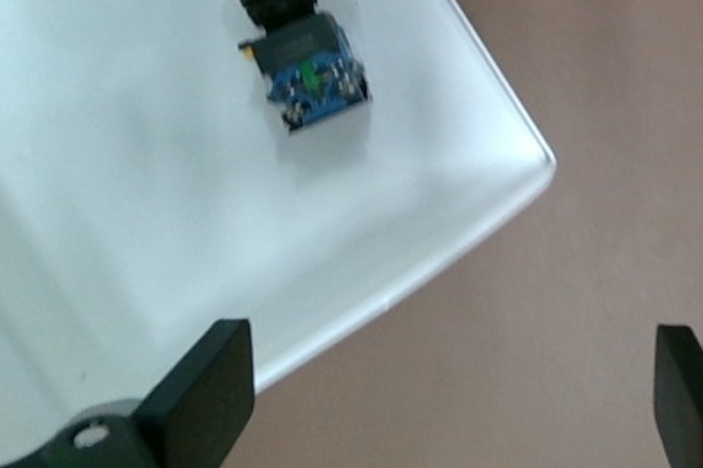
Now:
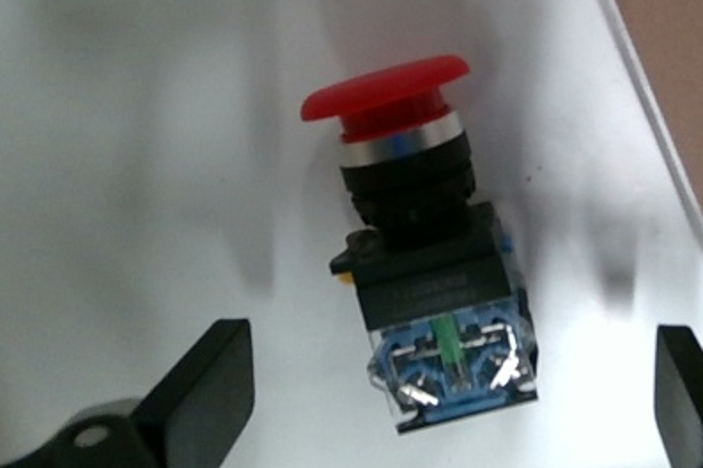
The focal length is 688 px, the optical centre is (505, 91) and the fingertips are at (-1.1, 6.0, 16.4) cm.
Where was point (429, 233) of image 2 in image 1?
[290, 19]
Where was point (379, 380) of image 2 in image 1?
[274, 105]
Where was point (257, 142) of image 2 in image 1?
[192, 3]
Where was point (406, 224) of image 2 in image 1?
[275, 13]
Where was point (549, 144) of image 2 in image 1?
out of view
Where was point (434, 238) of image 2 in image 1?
[291, 19]
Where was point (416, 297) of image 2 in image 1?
[285, 51]
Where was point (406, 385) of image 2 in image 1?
[289, 107]
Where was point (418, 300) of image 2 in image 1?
[287, 53]
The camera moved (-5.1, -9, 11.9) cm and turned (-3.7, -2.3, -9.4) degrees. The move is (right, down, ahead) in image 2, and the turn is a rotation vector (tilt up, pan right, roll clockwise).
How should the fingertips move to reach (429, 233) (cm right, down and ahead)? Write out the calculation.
Same point in image 1: (290, 19)
Lens distortion: small
Corrected for the turn = (290, 19) rotated by (3.7, 2.3, 9.4) degrees = (336, -57)
Shift in y = -57 - 233 = -290 px
Pixels from centre = -57 - 91 = -148 px
Depth = (focal length * move down - pixels from centre * move ahead) / shift = (688 * (-9) - (-148) * 11.9) / (-290) = (-6192 - (-1761.2)) / (-290) = -4430.8 / (-290) = 15.3 cm
Right of the camera = (x - centre x) * depth / focal length = (429 - 505) * 15.3 / 688 = -1.7 cm
Down from the camera = (y - centre y) * depth / focal length = (233 - 91) * 15.3 / 688 = 3.2 cm
From the fingertips = (right, down, depth) - fingertips = (-1.7, 3.2, 15.3) - (-1.1, 6.0, 16.4) = (-0.6, -2.8, -1.1) cm
Between the fingers? no
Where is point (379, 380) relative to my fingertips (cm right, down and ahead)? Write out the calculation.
Same point in image 1: (274, 105)
Lens distortion: small
Corrected for the turn = (274, 105) rotated by (3.7, 2.3, 9.4) degrees = (308, 26)
Shift in y = 26 - 380 = -354 px
Pixels from centre = 26 - 91 = -65 px
Depth = (focal length * move down - pixels from centre * move ahead) / shift = (688 * (-9) - (-65) * 11.9) / (-354) = (-6192 - (-773.5)) / (-354) = -5418.5 / (-354) = 15.3 cm
Right of the camera = (x - centre x) * depth / focal length = (379 - 505) * 15.3 / 688 = -2.8 cm
Down from the camera = (y - centre y) * depth / focal length = (380 - 91) * 15.3 / 688 = 6.4 cm
From the fingertips = (right, down, depth) - fingertips = (-2.8, 6.4, 15.3) - (-1.1, 6.0, 16.4) = (-1.7, 0.4, -1.1) cm
Between the fingers? yes
